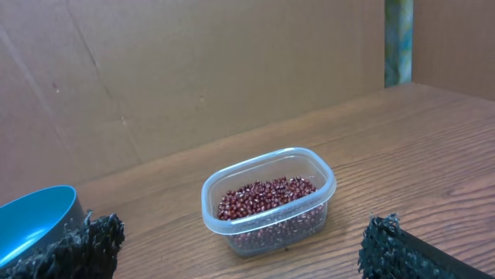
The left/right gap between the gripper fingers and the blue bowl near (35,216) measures 32.0 cm to the left.
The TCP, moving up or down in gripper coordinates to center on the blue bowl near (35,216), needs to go 19.2 cm down.
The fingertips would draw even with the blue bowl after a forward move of 21.9 cm.
